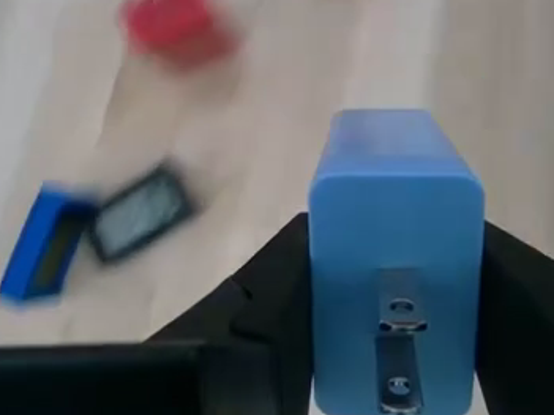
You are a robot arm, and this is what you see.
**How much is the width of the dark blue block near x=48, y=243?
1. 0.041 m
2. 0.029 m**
2

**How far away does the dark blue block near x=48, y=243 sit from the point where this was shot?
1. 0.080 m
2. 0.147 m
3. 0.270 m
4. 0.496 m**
3

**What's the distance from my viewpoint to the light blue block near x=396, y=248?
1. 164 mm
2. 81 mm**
2

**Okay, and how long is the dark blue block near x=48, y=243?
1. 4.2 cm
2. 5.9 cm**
2

